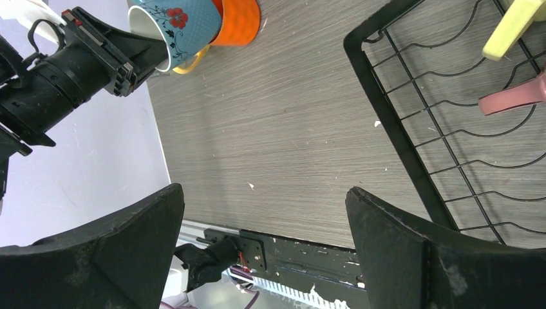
### When the dish rack at x=482, y=196 is moved to the orange cup at x=245, y=14, does it go right or left in the photo?
Left

### which way does the dish rack at x=482, y=196 need to move to get to the blue flowered ceramic mug at x=181, y=22? left or right?
Left

### To get to the dish rack at x=482, y=196, what vertical direction in the photo does the blue flowered ceramic mug at x=181, y=22 need to move in?
Down

### Starting at the dish rack at x=482, y=196 in the picture, would you move down or up to reach the orange cup at x=245, y=14?
Up

